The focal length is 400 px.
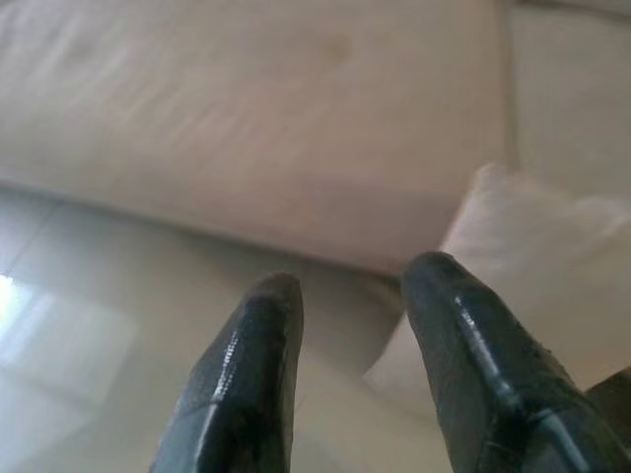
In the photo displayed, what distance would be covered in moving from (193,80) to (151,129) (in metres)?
0.093

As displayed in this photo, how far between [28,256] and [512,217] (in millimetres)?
929

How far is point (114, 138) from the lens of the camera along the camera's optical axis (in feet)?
1.617

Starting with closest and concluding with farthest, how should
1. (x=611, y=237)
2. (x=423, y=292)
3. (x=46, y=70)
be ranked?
(x=423, y=292) < (x=611, y=237) < (x=46, y=70)

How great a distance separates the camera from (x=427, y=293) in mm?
85

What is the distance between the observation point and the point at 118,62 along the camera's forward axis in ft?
1.699

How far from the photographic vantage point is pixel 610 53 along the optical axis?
0.821 metres

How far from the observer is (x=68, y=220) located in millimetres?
871

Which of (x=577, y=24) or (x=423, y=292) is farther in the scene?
(x=577, y=24)

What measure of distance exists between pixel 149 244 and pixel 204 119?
0.465m

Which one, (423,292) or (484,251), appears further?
(484,251)

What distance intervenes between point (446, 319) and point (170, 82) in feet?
1.779

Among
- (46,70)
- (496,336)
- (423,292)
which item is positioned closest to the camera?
(496,336)

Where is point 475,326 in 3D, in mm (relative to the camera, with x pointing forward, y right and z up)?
(65, 26, -15)

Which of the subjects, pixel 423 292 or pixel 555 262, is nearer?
pixel 423 292

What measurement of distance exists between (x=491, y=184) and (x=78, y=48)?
53.7 cm

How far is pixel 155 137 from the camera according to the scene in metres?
0.493

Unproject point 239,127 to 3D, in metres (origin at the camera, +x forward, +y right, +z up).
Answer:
(0.506, -0.103, 0.138)

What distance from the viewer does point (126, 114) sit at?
48.9 cm

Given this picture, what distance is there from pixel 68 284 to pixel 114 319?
12.8 centimetres

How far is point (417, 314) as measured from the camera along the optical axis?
0.092 metres

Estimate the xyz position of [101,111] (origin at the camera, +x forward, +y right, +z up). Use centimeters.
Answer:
(48.7, -27.1, 15.3)

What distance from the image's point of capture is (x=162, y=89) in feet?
1.671
